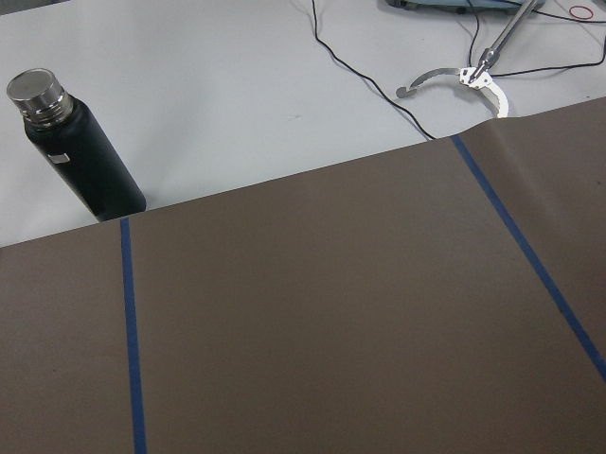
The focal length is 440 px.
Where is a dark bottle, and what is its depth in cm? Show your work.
Location: (76, 151)
Opposite edges: (52, 166), (99, 126)
Apparent span = sqrt((99 - 52)^2 + (166 - 126)^2) = 62 px
True span ≈ 7.0 cm
Distance from the camera = focal length * true span / apparent span = 440 * 7.0 / 62 = 49.7 cm
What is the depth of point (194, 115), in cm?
72.3
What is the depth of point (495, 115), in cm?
69.1
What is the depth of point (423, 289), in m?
0.434
